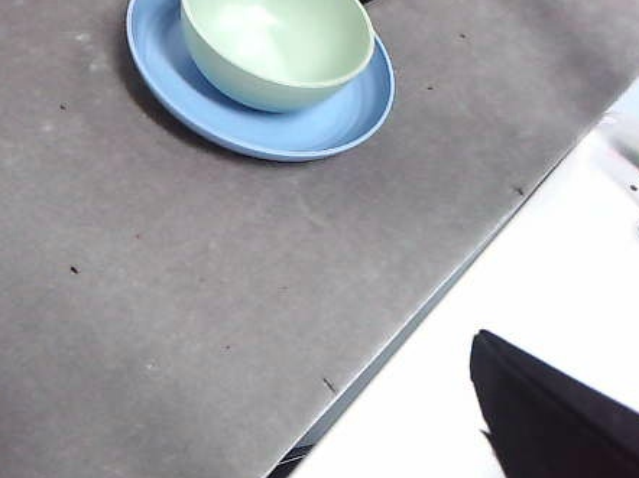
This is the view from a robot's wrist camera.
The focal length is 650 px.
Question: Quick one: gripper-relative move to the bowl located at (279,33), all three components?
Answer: 3.7 centimetres to the right, 0.9 centimetres up, 42.1 centimetres forward.

